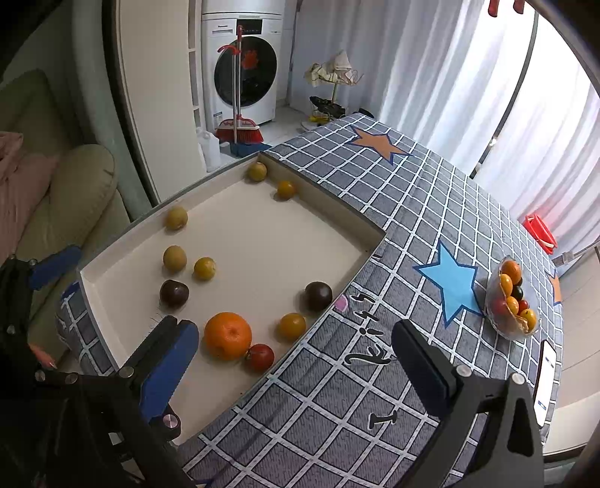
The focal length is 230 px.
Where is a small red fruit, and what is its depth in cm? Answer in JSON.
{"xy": [259, 356], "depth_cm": 16.9}
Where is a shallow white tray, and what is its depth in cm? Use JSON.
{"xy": [262, 240], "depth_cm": 25.7}
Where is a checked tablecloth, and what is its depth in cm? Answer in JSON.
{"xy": [412, 210], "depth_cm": 32.5}
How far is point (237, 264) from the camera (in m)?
0.235
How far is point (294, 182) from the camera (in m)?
0.294
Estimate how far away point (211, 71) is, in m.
0.882
